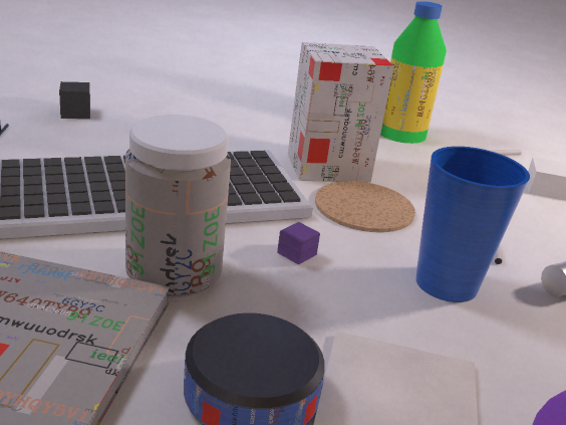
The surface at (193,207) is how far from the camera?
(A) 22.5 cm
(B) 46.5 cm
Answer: B
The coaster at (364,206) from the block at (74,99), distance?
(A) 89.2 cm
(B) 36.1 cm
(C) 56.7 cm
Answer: B
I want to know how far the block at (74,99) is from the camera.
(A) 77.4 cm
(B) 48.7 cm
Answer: A
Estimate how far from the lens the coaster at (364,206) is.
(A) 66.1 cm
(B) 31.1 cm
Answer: A
